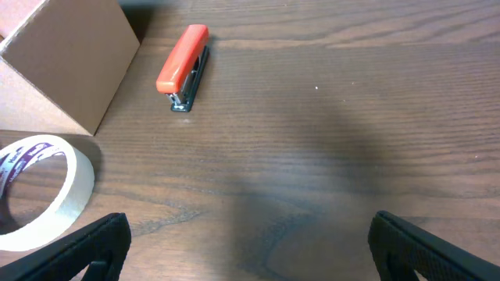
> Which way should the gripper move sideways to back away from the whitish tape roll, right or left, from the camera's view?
right
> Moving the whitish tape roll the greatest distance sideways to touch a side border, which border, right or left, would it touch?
right
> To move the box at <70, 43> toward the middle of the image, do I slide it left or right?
right
